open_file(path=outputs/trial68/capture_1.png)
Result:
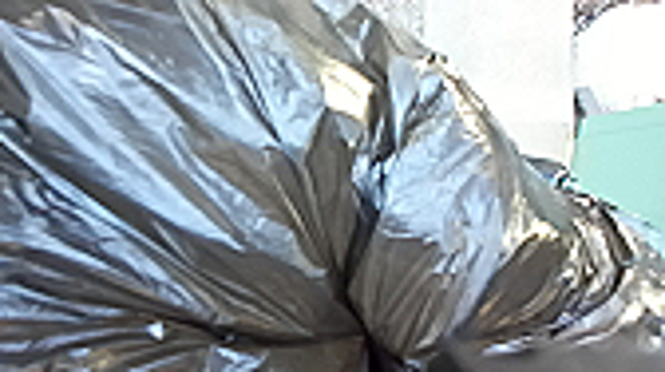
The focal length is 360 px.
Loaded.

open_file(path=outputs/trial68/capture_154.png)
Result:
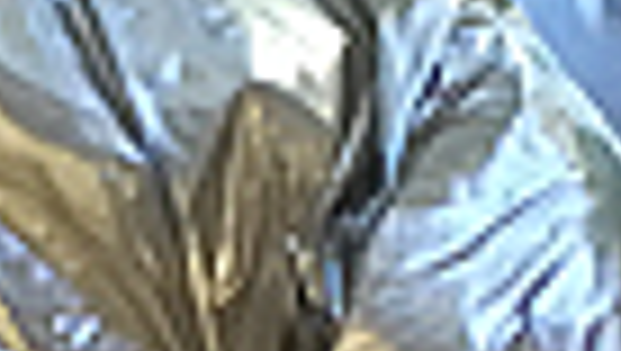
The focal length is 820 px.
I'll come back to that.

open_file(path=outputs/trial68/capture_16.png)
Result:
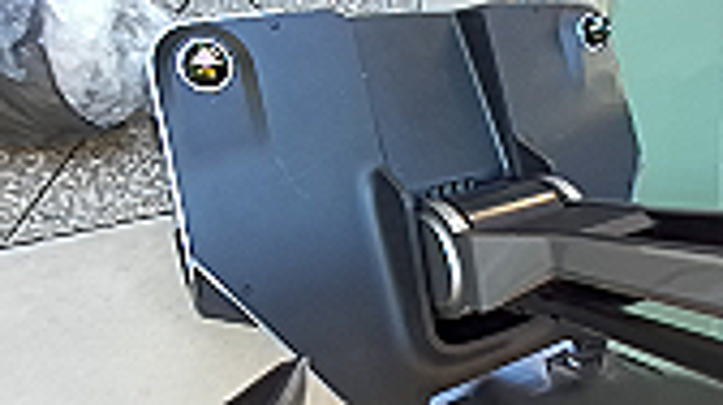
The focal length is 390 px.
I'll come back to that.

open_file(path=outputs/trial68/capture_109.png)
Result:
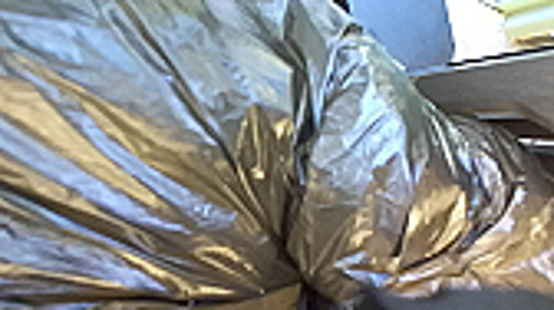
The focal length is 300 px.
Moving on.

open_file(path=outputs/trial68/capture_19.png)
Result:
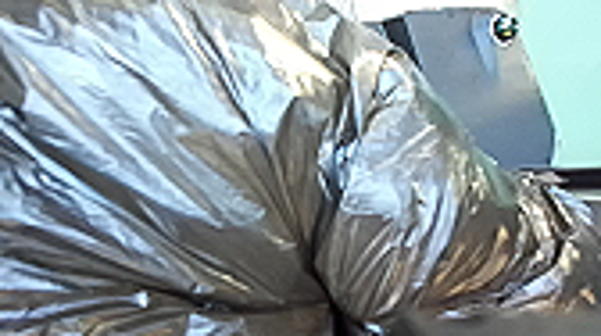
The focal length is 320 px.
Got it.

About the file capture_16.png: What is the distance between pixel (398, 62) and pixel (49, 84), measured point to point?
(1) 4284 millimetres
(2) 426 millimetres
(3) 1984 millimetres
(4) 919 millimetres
(2) 426 millimetres
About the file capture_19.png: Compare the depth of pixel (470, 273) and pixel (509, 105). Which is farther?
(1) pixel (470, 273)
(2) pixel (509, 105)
(2) pixel (509, 105)
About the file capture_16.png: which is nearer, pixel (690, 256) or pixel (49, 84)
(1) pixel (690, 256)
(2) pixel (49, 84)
(1) pixel (690, 256)
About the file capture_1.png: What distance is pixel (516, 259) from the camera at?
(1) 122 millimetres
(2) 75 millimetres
(1) 122 millimetres
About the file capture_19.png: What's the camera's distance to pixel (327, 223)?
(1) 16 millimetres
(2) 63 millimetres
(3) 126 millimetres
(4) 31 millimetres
(3) 126 millimetres
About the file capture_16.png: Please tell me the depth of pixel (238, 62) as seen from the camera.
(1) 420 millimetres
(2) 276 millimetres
(1) 420 millimetres
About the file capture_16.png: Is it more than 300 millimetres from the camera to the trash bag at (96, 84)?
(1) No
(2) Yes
(2) Yes
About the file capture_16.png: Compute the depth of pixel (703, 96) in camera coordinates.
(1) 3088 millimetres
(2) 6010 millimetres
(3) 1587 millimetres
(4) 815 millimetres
(4) 815 millimetres
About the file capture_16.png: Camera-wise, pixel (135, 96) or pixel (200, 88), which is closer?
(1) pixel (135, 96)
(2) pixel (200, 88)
(2) pixel (200, 88)
